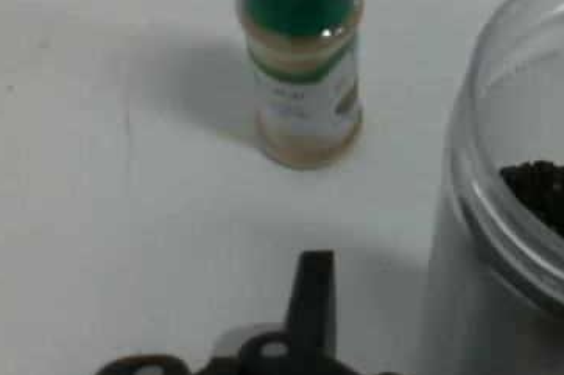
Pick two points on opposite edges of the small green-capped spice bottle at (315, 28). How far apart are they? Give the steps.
Real size ≈ 3.3 cm
Endpoints: (243, 28), (357, 28)
Apparent size = 357 - 243 = 114 px
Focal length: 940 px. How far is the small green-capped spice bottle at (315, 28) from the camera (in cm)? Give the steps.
Depth = focal length × real size / apparent size = 940 × 3.3 / 114 = 27.2 cm
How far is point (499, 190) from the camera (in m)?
0.148
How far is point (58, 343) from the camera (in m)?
0.305
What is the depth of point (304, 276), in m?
0.174
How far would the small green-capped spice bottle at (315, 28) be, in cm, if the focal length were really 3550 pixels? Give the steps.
Depth = focal length × real size / apparent size = 3550 × 3.3 / 114 = 102.8 cm
